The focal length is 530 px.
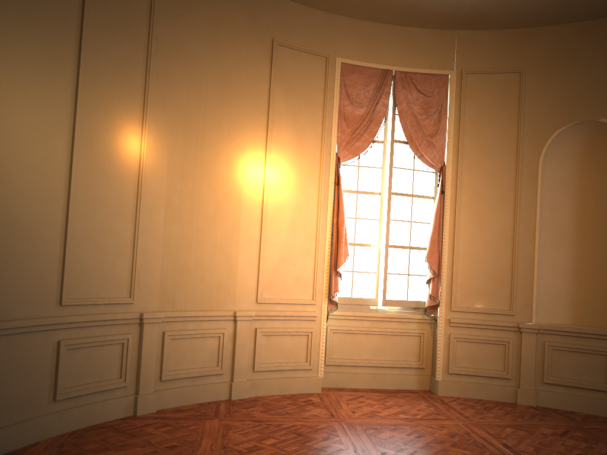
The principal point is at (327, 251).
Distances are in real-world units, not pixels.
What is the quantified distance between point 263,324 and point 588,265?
375 cm

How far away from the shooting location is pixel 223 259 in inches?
207

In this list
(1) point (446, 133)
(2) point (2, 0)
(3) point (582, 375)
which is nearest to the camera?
(2) point (2, 0)

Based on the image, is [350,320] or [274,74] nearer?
[274,74]

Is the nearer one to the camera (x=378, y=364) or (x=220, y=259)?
(x=220, y=259)

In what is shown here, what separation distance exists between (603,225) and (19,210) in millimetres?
5738

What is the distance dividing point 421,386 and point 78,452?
3857 millimetres

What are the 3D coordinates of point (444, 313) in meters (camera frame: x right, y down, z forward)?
(1.34, 0.70, 6.04)

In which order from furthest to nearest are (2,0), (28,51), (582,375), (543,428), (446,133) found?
(446,133), (582,375), (543,428), (28,51), (2,0)

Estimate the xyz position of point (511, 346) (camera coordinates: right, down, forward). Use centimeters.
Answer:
(205, 106, 587)

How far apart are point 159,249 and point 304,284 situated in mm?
1666

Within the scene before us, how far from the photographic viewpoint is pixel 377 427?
4.60 metres

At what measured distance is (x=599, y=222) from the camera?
5.99 metres

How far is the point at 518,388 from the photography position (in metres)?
5.78

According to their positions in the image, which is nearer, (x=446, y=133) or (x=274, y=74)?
(x=274, y=74)

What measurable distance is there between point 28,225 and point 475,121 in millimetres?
4711

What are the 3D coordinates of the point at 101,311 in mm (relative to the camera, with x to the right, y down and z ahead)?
(-1847, 485, 4282)

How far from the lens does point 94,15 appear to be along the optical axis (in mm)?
4131

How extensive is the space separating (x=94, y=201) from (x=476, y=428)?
3.81 metres

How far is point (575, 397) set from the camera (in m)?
5.58

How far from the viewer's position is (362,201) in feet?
20.4

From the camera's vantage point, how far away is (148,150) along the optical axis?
15.2ft

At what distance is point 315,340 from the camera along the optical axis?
5806 millimetres
